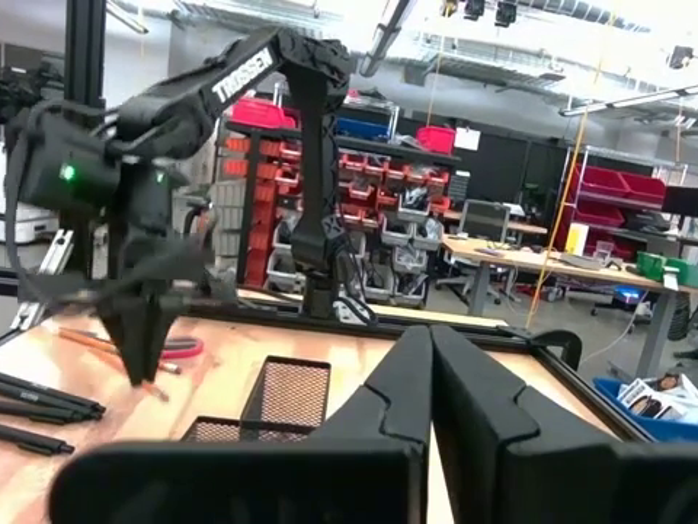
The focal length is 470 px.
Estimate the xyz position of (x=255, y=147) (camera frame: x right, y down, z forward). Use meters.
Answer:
(-0.475, -0.583, 2.442)

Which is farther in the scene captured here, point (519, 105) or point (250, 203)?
point (519, 105)

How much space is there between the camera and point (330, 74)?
2.017 feet

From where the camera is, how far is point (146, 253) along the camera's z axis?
0.417 metres

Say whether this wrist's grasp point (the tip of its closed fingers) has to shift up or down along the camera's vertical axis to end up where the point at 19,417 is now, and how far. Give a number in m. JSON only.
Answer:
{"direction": "down", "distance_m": 0.117}

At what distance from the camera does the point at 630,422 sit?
1.819 feet

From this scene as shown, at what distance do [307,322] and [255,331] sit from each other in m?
0.080

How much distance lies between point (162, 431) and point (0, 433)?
11.9 centimetres

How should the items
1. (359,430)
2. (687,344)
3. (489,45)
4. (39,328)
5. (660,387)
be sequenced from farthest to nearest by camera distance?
(489,45)
(687,344)
(660,387)
(39,328)
(359,430)

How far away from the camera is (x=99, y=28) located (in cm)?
63.8

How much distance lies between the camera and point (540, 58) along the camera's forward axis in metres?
4.666

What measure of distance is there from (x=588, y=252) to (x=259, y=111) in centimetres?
224.1

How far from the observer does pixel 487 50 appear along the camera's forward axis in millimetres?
4666

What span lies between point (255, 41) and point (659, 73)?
17.260 feet

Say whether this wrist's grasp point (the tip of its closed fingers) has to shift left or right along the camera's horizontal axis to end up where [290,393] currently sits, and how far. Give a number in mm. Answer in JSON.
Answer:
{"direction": "left", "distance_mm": 63}

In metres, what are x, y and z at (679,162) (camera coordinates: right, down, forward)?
(3.485, -1.050, 4.701)

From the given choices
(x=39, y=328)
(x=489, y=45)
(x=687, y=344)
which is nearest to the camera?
(x=39, y=328)

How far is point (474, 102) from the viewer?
191.39 inches

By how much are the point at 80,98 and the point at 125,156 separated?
0.963 feet

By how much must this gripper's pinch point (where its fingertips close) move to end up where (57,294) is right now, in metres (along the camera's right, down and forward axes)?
(-0.249, 0.007, 0.279)

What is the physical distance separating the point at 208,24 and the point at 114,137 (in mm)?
5050

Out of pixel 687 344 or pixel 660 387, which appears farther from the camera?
pixel 687 344

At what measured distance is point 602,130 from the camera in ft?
15.944

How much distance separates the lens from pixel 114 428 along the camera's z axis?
0.427m

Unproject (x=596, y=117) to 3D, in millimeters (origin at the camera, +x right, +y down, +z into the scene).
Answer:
(2663, -1553, 4865)

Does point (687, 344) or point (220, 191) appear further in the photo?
point (687, 344)

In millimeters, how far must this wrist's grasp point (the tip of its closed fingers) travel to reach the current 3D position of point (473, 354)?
24
